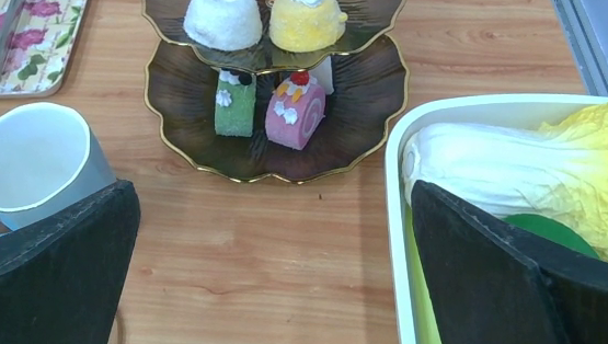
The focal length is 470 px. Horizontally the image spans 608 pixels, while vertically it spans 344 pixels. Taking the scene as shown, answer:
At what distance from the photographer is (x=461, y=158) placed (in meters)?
0.332

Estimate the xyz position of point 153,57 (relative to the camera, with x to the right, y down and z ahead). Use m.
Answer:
(-0.146, -0.111, 0.443)

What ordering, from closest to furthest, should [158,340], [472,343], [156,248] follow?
[472,343] < [158,340] < [156,248]

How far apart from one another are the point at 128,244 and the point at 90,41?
1.449 feet

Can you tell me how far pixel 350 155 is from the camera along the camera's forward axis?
0.406 m

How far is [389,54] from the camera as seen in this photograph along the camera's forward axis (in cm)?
46.0

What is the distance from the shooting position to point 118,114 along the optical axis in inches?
17.96

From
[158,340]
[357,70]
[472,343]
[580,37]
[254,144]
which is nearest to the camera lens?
[472,343]

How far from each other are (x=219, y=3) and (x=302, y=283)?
22.2 centimetres

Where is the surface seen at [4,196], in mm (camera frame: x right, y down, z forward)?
(-203, 17, 307)

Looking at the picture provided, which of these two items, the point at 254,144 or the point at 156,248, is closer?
the point at 156,248

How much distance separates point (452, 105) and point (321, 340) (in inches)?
8.11

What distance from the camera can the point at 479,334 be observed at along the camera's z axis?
0.349 feet

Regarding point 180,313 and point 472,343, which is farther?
point 180,313

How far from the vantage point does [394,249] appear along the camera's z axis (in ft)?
1.028

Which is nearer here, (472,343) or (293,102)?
(472,343)

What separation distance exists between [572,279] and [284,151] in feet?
1.170

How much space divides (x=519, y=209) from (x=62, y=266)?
31.3 cm

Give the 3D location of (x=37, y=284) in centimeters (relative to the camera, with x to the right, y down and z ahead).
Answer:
(-5.1, 2.1, 8.8)

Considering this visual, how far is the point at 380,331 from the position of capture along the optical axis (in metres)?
0.366

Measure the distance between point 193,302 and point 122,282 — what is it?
9.69 inches

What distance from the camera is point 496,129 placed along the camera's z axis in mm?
350

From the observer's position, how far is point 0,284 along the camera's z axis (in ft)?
0.250
